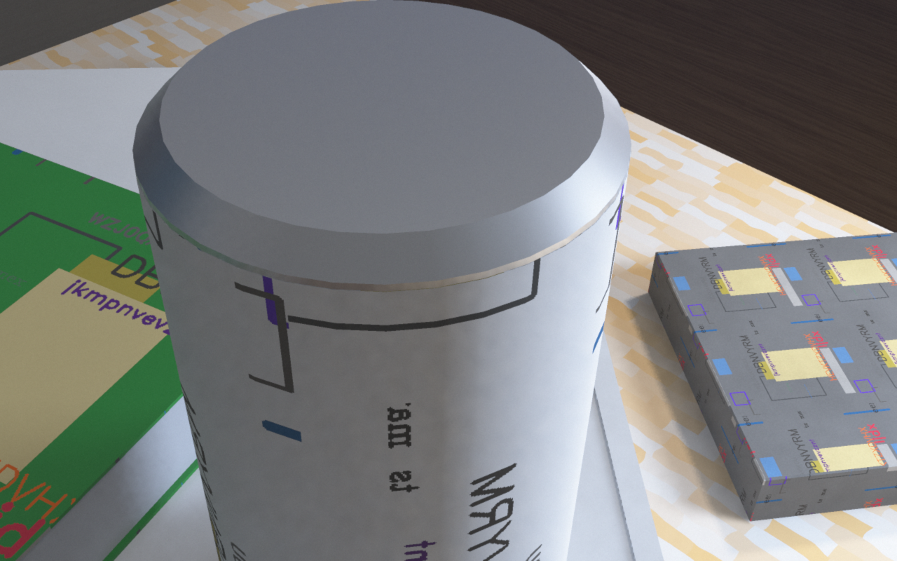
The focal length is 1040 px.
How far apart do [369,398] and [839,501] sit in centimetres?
43.4

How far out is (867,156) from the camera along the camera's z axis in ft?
7.54

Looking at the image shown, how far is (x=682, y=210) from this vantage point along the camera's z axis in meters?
0.69

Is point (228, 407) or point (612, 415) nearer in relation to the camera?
point (228, 407)

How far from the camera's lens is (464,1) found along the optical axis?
2.84m

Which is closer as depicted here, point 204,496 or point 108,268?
point 204,496

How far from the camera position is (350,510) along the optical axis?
0.464 feet

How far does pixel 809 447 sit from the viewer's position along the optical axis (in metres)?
0.50

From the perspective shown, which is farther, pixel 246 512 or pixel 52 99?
pixel 52 99

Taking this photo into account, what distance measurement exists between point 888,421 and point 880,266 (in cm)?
12.5

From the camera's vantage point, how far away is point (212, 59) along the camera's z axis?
0.472ft

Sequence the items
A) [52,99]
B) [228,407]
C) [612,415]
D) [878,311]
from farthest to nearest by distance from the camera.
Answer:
[878,311]
[52,99]
[612,415]
[228,407]

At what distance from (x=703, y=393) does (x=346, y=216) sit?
461 mm

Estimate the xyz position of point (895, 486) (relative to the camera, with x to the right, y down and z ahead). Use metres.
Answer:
(0.216, 0.099, 0.500)

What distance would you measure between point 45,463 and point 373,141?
4.84 inches

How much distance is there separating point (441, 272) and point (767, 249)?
1.740 feet

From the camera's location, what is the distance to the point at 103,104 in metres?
0.36

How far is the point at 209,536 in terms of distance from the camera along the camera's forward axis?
0.23 metres

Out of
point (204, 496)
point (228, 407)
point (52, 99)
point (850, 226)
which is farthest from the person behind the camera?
point (850, 226)

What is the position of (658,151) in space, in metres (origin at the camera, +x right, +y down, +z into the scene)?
(0.151, -0.093, 0.746)

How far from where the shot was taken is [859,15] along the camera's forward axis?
9.258ft

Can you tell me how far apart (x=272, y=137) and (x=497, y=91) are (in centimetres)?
3.1

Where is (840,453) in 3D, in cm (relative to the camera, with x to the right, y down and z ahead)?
(18.7, 8.2, 49.4)
